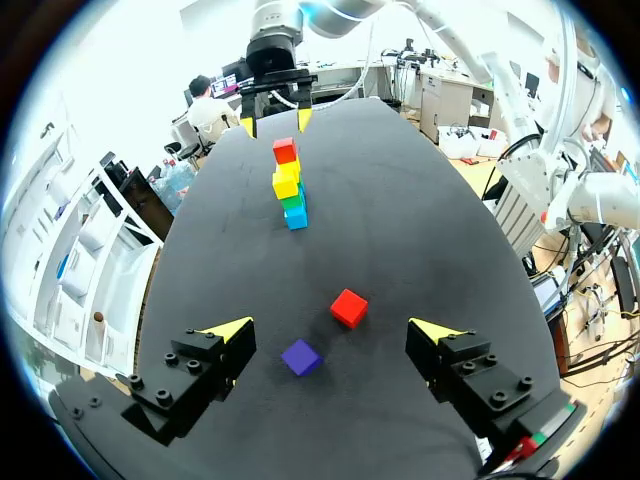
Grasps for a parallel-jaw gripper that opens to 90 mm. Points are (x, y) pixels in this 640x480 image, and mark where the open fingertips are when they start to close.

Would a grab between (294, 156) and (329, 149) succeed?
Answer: No

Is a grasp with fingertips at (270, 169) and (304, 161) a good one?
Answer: Yes

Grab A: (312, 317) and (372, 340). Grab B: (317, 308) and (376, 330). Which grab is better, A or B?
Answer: B

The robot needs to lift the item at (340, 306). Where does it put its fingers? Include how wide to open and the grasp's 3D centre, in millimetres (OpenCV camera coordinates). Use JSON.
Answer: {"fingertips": [[332, 300], [368, 323]], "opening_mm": 54, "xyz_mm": [24, 80, 242]}

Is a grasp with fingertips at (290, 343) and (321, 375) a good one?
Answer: Yes

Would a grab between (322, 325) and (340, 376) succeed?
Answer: No

